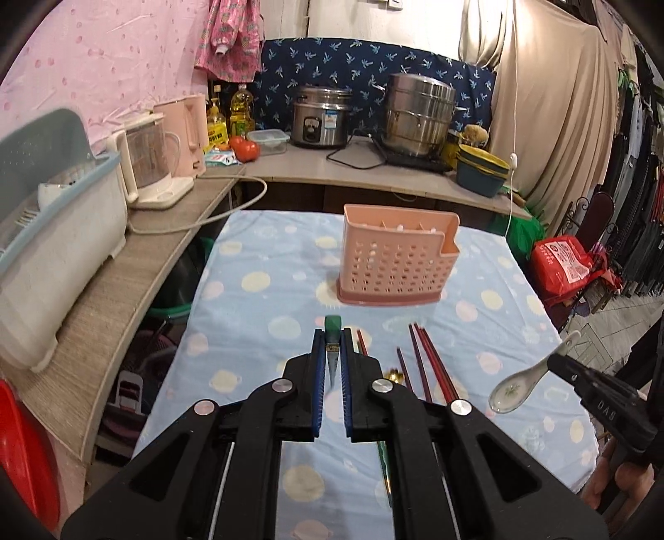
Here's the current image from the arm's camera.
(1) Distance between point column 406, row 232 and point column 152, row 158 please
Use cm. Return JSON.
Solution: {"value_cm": 57.3}
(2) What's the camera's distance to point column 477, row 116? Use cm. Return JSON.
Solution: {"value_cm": 94.5}
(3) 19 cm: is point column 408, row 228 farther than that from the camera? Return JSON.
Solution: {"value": true}
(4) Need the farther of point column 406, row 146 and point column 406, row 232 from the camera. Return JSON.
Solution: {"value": "point column 406, row 146"}
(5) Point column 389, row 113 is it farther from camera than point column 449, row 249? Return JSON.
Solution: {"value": true}
